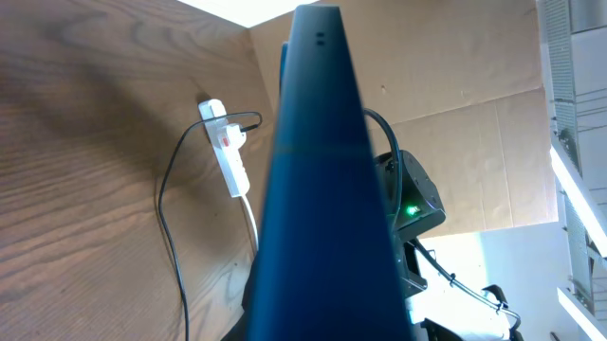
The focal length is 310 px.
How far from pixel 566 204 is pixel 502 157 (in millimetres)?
3375

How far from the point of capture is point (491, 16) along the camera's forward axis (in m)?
0.783

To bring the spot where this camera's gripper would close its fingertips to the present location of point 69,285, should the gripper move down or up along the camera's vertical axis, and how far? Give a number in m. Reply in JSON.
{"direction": "down", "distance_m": 0.083}

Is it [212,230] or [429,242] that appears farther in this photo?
[429,242]

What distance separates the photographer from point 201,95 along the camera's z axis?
632mm

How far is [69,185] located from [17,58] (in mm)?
138

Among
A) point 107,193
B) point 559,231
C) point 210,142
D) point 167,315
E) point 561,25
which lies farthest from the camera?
point 559,231

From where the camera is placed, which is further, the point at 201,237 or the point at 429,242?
the point at 429,242

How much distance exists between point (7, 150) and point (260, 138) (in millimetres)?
610

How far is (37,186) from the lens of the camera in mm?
302

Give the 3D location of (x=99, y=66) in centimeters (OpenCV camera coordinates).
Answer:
(-27.4, -13.8, 40.4)

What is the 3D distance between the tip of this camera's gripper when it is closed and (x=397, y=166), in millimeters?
182

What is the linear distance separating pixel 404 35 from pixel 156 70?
0.657m

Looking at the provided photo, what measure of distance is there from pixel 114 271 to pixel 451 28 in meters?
0.914

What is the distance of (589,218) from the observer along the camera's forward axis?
284.3cm

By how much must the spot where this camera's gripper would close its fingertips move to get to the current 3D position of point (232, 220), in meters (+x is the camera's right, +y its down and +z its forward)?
(-0.151, 0.069, 0.546)

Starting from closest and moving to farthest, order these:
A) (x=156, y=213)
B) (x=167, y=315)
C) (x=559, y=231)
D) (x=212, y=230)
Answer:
(x=167, y=315) < (x=156, y=213) < (x=212, y=230) < (x=559, y=231)

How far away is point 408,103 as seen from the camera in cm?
90.1

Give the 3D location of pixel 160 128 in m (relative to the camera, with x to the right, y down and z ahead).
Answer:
(-0.234, -0.069, 0.494)

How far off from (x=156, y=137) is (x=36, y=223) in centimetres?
21.3

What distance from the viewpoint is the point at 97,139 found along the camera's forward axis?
37.8cm

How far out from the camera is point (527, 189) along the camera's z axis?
892 mm

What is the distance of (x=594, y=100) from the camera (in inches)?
109.07

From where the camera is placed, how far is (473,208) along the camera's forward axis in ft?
3.093

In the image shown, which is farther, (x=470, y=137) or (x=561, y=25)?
(x=561, y=25)

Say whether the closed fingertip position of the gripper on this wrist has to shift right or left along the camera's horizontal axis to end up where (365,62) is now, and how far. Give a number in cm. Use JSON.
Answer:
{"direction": "right", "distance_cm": 17.6}

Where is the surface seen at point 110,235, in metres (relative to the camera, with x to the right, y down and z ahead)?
(-0.235, 0.077, 0.366)
